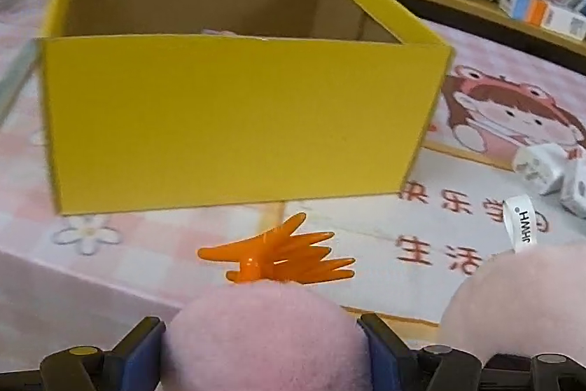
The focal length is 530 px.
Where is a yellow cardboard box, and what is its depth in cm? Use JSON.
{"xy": [162, 109], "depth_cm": 27.1}
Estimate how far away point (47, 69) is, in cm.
23.7
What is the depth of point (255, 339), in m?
0.117
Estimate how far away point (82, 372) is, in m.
0.091
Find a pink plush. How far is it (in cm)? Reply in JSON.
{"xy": [267, 363], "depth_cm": 11.4}
